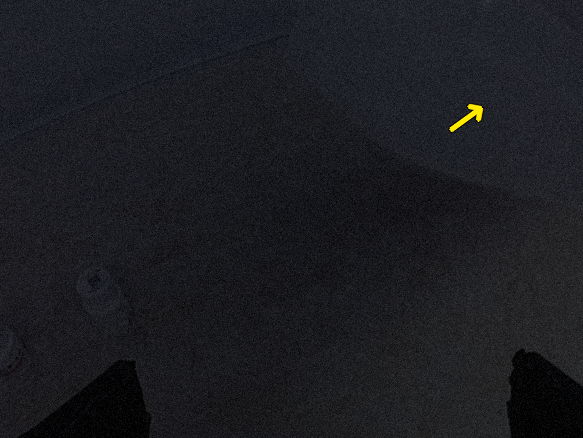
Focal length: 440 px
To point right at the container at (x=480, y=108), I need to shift 0.6 inches to the right and 2.9 inches up.
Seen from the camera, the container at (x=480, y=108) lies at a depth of 1.8 inches.
